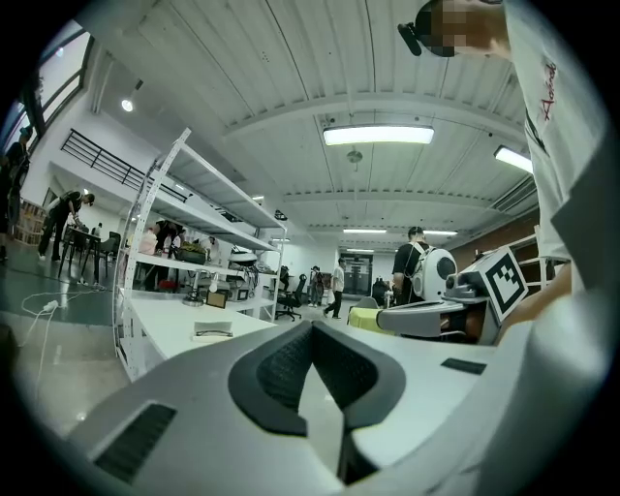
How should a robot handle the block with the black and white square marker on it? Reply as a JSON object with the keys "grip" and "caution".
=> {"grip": "Avoid gripping it unless asked, since it appears to be part of a device near a person's arm", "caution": "Don't cover, scratch or bump the printed marker, and keep clear of the person"}
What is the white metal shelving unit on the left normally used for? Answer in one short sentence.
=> It is used for storing or displaying items on its shelves.
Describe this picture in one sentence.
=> A fisheye view past a grey and black gripper shows a large, bright indoor workspace with white metal shelves, several people standing or walking around, and ceiling lights overhead.
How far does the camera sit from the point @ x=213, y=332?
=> 49 cm
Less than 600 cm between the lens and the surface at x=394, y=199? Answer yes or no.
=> yes
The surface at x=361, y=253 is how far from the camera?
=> 504 cm
